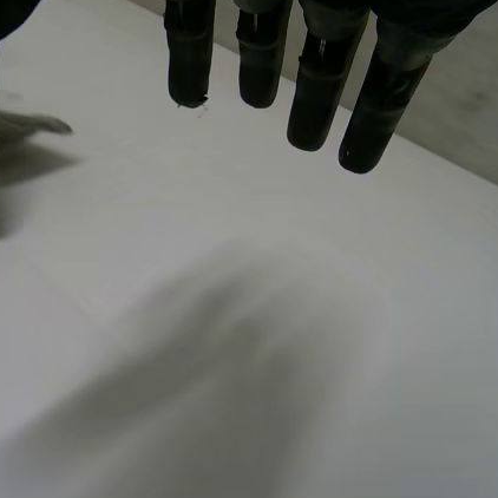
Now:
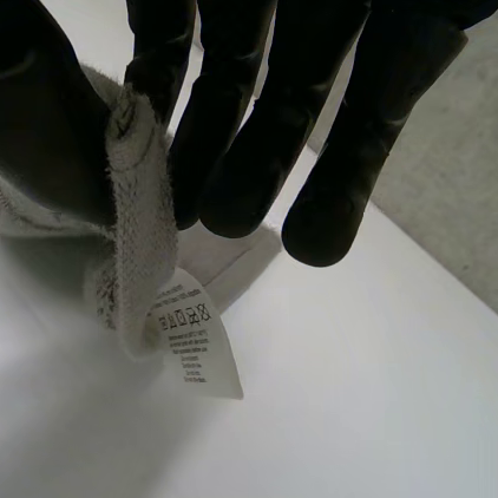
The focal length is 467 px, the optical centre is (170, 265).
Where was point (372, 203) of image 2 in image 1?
[472, 173]
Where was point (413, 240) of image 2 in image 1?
out of view
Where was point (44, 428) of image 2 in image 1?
[159, 489]
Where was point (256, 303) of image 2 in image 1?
[373, 303]
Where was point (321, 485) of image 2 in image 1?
out of view
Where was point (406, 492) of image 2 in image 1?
out of view
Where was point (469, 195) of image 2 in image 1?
out of view
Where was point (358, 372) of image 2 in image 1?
out of view
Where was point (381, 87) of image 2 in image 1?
on the gripper
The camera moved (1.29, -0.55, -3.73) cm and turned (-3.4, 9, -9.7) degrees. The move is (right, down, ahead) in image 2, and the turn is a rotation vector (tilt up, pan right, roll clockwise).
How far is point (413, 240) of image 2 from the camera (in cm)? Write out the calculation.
In image 1: out of view, so can't triangulate
Estimated depth ~ 63.2 cm
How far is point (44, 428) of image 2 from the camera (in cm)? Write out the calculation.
In image 1: (159, 489)
Lens distortion: small
Without the rotation = (159, 489) rotated by (3.4, -9, 9.7) degrees = (51, 449)
Shift in y = 449 - 428 = 21 px
Pixels from centre = 449 - 265 = 184 px
Depth = (focal length * move down - pixels from centre * move ahead) / shift = (467 * (-0.55) - 184 * (-3.73)) / 21 = (-256.85 - (-686.32)) / 21 = 429.47 / 21 = 20.5 cm
